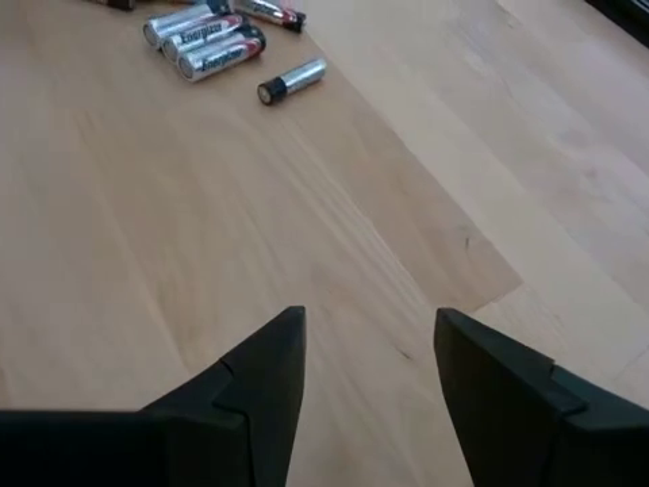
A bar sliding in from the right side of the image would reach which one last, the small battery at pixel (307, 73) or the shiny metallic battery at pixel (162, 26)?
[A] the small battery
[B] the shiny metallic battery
B
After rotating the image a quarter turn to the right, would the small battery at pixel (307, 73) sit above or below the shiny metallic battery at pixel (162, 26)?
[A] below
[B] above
A
